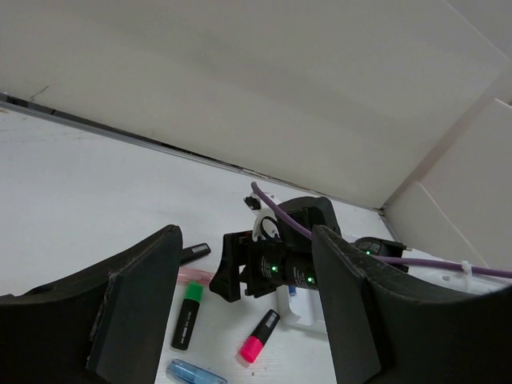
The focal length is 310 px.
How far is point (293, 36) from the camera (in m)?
0.66
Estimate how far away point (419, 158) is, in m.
0.99
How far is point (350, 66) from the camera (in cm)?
73.3
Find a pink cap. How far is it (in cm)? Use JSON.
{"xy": [253, 346], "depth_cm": 48.0}
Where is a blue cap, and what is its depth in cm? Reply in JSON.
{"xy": [187, 372], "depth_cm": 41.4}
